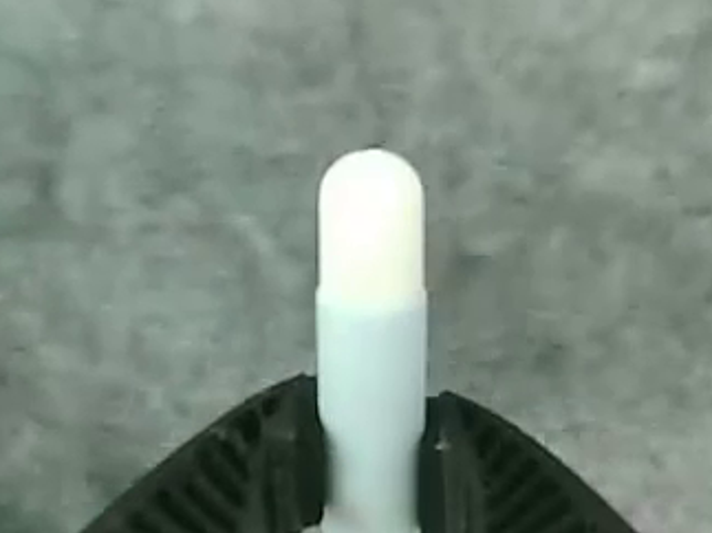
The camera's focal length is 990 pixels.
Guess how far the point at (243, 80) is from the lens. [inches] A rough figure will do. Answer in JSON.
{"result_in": 5}
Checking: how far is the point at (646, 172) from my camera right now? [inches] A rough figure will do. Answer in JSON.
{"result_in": 5}
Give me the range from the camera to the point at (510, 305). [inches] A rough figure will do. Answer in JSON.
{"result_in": 5}
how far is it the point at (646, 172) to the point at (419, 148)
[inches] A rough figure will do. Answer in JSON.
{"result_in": 1}
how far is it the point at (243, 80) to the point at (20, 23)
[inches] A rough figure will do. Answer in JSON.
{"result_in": 1}
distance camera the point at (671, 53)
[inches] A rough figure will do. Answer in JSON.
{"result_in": 5}
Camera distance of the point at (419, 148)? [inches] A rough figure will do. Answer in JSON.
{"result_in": 5}
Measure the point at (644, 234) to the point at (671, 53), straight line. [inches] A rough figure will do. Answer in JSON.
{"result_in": 1}
